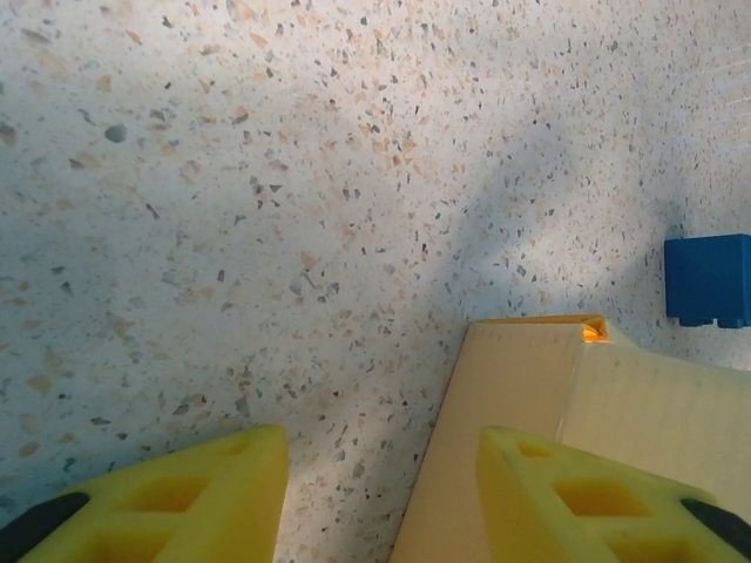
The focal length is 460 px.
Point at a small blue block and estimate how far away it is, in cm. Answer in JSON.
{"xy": [709, 279], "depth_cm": 21.1}
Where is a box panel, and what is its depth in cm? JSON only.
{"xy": [516, 399], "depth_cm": 10.9}
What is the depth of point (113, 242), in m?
0.081
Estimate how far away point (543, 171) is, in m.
0.162
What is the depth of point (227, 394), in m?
0.093
